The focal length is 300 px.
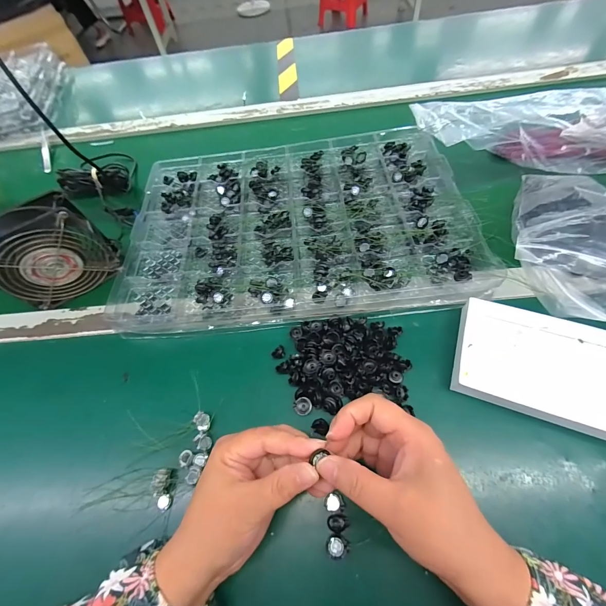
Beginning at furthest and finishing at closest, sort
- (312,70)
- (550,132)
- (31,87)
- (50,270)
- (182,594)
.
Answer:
1. (312,70)
2. (31,87)
3. (550,132)
4. (50,270)
5. (182,594)

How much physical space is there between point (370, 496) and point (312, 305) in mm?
213

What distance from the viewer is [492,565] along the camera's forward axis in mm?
165

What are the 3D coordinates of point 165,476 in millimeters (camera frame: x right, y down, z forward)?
(-126, 159, 278)

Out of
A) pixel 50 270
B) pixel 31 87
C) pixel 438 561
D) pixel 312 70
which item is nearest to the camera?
pixel 438 561

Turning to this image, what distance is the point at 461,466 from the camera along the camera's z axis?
273 millimetres

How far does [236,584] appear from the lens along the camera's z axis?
24.3 cm

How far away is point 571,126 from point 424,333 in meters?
0.43

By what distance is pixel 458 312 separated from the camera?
1.143 ft

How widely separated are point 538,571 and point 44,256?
20.38 inches

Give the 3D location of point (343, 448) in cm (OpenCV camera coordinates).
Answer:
(3.0, 10.7, 22.2)

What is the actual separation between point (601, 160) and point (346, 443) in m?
0.57

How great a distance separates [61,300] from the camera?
1.360 ft

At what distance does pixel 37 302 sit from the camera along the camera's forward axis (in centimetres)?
40.3

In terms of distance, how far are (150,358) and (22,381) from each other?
16.0 centimetres

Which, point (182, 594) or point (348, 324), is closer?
point (182, 594)

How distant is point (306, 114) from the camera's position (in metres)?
0.59

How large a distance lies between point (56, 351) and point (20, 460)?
120mm

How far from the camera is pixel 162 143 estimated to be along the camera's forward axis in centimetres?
60.3

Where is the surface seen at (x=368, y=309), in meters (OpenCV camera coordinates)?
(0.077, 0.008, 0.356)

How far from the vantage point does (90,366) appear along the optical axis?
35.9cm

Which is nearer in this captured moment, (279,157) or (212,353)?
(212,353)

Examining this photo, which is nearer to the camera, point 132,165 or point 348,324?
point 348,324
